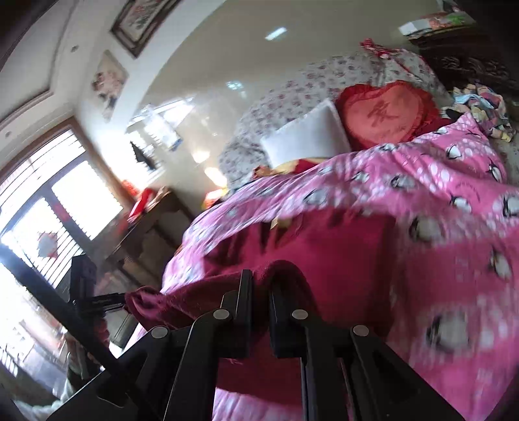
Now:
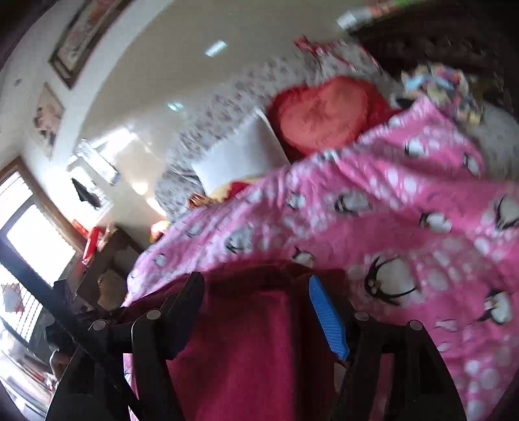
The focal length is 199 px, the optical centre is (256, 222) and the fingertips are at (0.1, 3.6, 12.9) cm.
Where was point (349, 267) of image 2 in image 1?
[399, 220]
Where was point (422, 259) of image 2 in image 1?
[448, 222]
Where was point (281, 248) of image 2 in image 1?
[349, 207]
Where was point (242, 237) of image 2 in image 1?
[318, 196]
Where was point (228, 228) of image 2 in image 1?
[303, 190]
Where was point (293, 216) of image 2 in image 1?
[358, 187]
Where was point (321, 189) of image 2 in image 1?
[381, 170]
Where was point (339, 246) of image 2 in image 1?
[392, 208]
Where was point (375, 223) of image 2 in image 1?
[418, 197]
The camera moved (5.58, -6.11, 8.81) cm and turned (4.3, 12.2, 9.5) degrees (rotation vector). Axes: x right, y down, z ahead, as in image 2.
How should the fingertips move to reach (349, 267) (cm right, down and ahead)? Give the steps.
Same point in image 1: (399, 220)
Lens distortion: too large to triangulate
Depth ≈ 18.5 cm
Right of the camera ≈ 9.6 cm
Down from the camera ≈ 4.6 cm
From the fingertips = (right, down, depth) - fingertips = (9.6, 4.6, 18.5) - (0.1, 3.6, 12.9) = (9.5, 1.0, 5.6) cm
Between the fingers? no
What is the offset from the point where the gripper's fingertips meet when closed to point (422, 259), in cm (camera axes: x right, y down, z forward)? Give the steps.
Same point in image 1: (448, 222)
Lens distortion: too large to triangulate
Depth ≈ 14.0 cm
Right of the camera ≈ 16.1 cm
Down from the camera ≈ 3.6 cm
From the fingertips = (right, down, depth) - fingertips = (16.1, 3.6, 14.0) - (0.1, 3.6, 12.9) = (16.0, 0.0, 1.1) cm
Between the fingers? no
